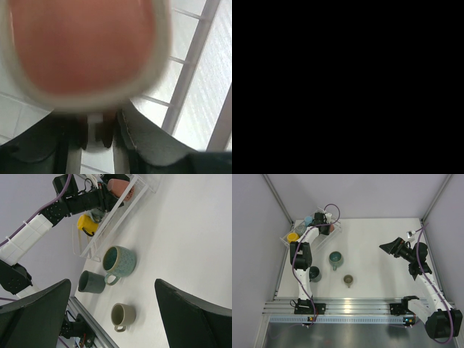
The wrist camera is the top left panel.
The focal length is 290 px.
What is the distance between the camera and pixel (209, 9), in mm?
approx. 200 mm

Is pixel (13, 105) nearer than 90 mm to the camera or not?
no

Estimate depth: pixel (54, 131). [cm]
approx. 9.0 cm

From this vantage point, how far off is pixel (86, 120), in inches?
approx. 4.4 in

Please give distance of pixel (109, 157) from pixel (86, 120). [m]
approx. 0.118 m

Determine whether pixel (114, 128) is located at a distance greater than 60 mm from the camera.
yes

